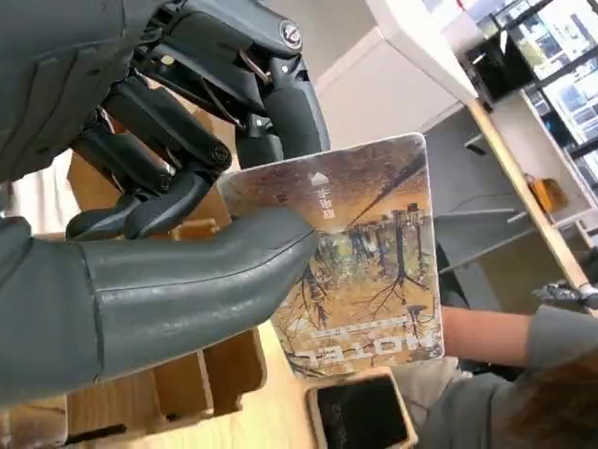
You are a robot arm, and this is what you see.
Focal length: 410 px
pixel (89, 178) distance to camera (mm): 255
sensor-to-pixel (31, 206) distance (mm): 232
pixel (428, 382) / pixel (89, 178) distance (mm): 715
viewer distance to pixel (92, 196) (mm): 256
proximity winner pixel (428, 382) vs pixel (237, 386): pixel (237, 386)
sensor-to-pixel (459, 424) distance (mm): 678
